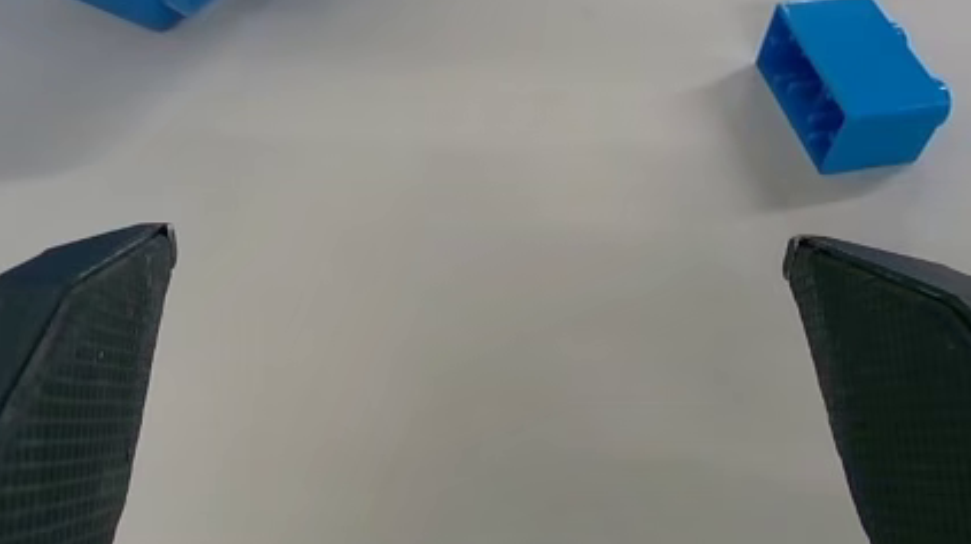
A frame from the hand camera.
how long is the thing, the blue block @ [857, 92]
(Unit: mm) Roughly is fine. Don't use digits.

Thirty-six millimetres.

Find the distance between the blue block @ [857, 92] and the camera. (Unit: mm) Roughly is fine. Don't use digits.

One hundred sixty millimetres.

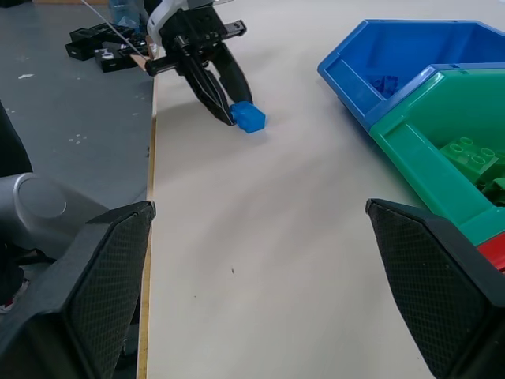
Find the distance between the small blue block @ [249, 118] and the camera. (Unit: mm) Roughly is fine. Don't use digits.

Two hundred seventy-six millimetres.

